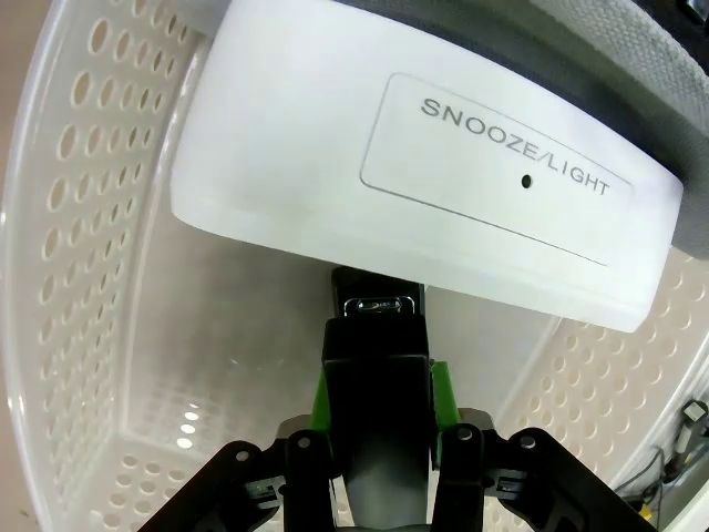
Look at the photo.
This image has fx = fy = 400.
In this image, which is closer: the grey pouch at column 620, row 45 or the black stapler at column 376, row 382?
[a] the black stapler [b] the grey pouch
[b] the grey pouch
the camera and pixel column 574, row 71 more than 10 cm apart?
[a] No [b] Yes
[a] No
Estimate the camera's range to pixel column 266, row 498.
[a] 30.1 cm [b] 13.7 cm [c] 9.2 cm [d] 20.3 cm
[c] 9.2 cm
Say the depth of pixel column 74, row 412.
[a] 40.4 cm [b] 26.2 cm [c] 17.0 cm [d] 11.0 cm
[d] 11.0 cm
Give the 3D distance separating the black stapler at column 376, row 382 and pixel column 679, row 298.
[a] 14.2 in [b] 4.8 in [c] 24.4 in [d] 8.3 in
[b] 4.8 in
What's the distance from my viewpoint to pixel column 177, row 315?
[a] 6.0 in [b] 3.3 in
[a] 6.0 in
